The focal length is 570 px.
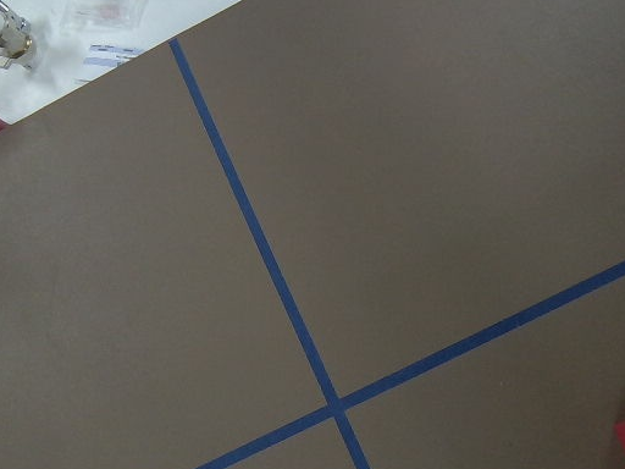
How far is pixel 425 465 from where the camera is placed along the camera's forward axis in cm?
44.2

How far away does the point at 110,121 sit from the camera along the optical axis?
575 mm

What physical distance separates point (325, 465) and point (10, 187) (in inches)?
16.36

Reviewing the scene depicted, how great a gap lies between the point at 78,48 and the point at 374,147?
44.0 cm

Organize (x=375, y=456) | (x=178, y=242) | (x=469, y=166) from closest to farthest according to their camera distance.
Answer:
(x=375, y=456), (x=469, y=166), (x=178, y=242)

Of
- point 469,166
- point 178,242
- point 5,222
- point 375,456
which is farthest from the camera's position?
point 5,222

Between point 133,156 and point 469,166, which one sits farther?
point 133,156

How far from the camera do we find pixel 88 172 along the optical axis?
56.5 cm

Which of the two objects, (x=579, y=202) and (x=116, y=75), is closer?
(x=579, y=202)

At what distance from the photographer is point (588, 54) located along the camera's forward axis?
0.499m

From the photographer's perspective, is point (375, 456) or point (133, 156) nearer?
point (375, 456)

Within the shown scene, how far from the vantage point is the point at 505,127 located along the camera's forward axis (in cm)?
49.7

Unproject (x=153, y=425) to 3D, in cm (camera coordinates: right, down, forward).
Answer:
(-13.8, 16.6, 48.9)

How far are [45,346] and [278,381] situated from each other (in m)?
0.227

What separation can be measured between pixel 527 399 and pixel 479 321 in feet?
0.225

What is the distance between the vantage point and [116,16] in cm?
72.3

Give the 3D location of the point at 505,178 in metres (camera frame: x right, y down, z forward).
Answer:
(0.165, -0.047, 0.486)

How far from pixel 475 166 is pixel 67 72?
522 mm

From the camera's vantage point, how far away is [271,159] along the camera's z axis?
0.532 m

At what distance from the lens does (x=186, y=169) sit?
0.546 metres

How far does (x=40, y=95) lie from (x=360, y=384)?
54.3 cm

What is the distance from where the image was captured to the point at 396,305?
0.476 meters

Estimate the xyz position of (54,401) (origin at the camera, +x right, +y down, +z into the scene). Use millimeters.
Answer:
(-234, 151, 511)
